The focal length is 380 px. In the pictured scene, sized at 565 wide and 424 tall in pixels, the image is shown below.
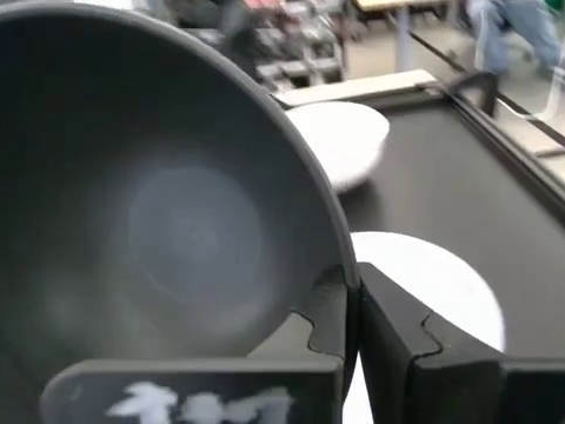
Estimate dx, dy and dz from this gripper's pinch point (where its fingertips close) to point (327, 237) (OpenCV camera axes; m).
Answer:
(-0.005, -0.012, 0.008)

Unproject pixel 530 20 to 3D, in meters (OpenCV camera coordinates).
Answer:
(1.648, -1.273, 2.417)

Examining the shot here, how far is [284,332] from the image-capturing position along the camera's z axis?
0.215 feet

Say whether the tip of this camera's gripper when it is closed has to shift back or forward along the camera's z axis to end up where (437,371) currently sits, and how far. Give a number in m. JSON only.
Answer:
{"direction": "back", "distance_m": 0.059}

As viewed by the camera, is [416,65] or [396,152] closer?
[396,152]

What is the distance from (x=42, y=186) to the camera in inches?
5.84

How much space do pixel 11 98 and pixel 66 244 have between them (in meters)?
0.057

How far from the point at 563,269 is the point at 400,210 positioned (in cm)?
17.0

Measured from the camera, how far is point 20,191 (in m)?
0.146

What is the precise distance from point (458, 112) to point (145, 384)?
0.674 metres

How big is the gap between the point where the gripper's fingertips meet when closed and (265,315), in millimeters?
46

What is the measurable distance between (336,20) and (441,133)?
1.772m

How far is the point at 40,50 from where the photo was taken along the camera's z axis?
0.113 meters

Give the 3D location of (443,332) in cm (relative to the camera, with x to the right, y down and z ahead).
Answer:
(2.8, 2.1, 6.3)

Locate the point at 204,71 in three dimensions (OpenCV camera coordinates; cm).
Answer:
(-2.2, -4.1, 11.3)

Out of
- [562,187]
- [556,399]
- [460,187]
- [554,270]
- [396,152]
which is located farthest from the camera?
[396,152]

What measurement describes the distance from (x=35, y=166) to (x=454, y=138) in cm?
54.2

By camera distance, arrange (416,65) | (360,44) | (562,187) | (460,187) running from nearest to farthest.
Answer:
(562,187) → (460,187) → (416,65) → (360,44)

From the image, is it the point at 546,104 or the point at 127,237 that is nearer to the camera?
the point at 127,237

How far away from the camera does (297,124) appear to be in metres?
0.509

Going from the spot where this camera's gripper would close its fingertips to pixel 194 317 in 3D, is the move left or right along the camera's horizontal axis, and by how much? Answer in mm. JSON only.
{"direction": "left", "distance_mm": 54}

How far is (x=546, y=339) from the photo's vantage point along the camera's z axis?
278 millimetres

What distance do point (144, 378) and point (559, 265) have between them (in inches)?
15.76

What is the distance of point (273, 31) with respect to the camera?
0.443 metres

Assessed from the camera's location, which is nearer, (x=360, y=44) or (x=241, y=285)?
(x=241, y=285)

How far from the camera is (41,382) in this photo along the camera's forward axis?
0.153m

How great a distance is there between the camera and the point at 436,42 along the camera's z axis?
3478 mm
